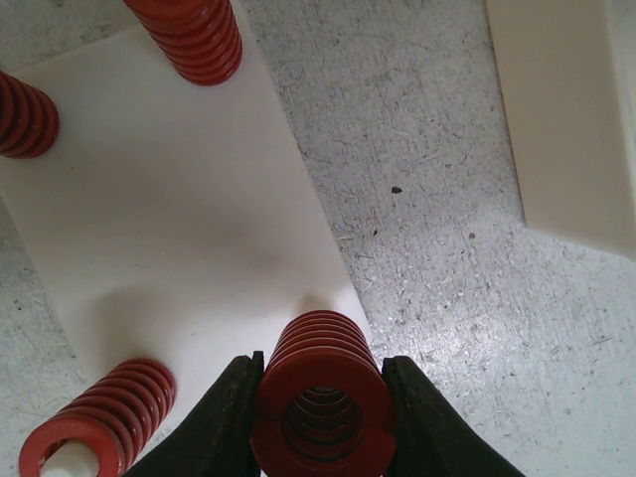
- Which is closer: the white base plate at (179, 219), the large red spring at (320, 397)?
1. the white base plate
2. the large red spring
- 2
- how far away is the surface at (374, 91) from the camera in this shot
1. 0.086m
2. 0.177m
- 2
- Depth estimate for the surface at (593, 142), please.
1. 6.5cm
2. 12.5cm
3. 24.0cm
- 2
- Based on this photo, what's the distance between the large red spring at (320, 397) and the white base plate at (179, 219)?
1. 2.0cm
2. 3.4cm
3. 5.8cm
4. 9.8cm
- 4
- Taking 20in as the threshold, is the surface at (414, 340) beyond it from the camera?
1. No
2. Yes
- 1
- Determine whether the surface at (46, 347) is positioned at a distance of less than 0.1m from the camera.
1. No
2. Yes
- 1
